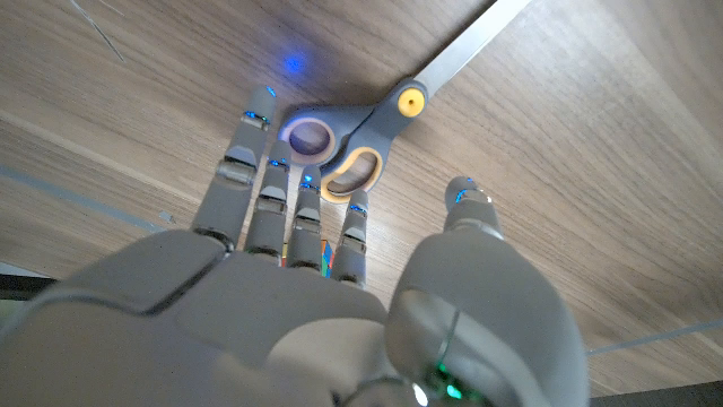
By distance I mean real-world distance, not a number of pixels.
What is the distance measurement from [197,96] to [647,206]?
375 mm

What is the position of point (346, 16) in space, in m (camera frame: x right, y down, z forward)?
(-0.006, -0.104, 0.145)

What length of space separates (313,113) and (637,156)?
0.239 meters

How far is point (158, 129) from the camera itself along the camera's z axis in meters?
0.212

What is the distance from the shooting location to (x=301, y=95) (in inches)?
7.08

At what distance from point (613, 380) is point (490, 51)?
67.3cm

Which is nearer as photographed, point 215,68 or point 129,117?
point 215,68

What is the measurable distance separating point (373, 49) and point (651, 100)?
0.581ft

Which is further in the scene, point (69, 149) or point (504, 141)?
point (69, 149)

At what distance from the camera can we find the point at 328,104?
0.182 metres

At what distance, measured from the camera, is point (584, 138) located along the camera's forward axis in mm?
179

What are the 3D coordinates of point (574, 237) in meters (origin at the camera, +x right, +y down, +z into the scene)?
(0.214, 0.026, 0.246)

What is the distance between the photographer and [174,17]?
0.508 feet

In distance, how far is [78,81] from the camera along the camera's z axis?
0.623ft

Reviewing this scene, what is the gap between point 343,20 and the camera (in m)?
0.147

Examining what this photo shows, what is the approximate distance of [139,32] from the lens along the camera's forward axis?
0.533ft

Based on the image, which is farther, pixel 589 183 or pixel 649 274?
pixel 649 274

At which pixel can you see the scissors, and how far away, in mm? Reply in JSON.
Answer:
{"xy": [373, 129], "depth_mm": 182}
